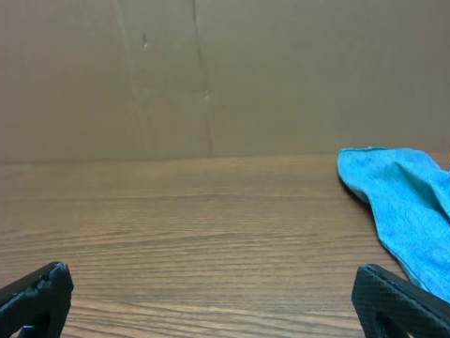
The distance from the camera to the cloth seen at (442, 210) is 359 millimetres.
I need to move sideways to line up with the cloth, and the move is 273 millimetres right.
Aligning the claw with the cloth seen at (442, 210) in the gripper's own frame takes 273 millimetres right and 124 millimetres down.
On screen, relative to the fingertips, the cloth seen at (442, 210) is higher.
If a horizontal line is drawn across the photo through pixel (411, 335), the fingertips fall above it.
